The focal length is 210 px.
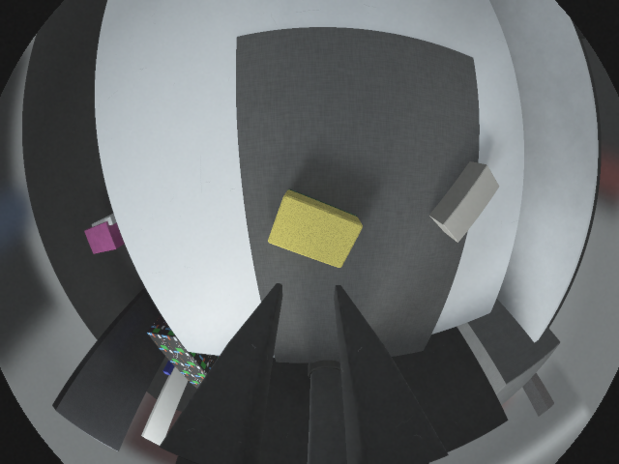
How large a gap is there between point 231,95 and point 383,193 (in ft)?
0.84

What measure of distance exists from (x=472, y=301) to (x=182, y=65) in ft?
2.39

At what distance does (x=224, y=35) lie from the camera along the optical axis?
193 mm

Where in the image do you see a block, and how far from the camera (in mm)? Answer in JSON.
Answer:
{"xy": [465, 200], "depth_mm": 237}

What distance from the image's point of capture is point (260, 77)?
224mm

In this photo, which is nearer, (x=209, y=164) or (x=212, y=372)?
(x=212, y=372)

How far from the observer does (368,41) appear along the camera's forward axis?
0.20m

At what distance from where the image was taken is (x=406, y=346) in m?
0.42

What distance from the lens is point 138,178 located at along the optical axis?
10.90 inches

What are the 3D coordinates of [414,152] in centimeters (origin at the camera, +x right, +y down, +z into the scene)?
(14.9, -11.3, 25.8)

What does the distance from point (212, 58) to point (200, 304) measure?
44.2cm

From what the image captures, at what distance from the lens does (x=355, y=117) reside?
0.24m

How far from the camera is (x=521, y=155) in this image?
0.24 meters

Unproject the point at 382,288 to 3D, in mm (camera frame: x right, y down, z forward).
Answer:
(128, 100, 346)

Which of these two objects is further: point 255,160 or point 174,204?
point 174,204

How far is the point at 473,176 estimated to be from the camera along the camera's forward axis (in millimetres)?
234

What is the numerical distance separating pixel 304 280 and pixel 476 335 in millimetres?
957

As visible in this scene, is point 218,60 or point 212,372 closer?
point 212,372

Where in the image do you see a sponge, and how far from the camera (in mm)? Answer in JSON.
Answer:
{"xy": [314, 228], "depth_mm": 262}
